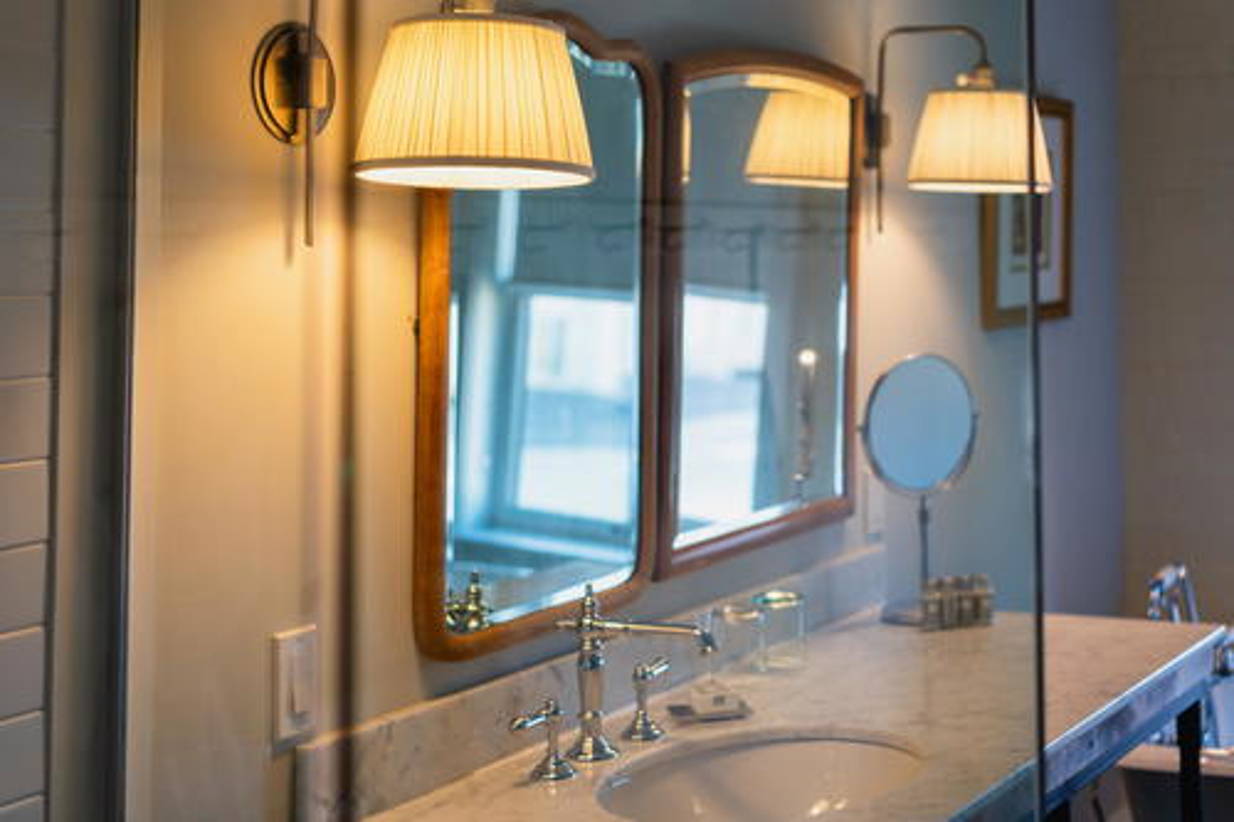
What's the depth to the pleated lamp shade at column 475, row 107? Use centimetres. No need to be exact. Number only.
276
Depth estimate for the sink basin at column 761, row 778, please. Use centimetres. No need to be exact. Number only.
305
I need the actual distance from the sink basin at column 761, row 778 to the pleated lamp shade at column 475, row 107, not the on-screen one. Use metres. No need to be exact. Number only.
0.93
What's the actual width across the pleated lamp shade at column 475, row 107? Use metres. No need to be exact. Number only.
0.24
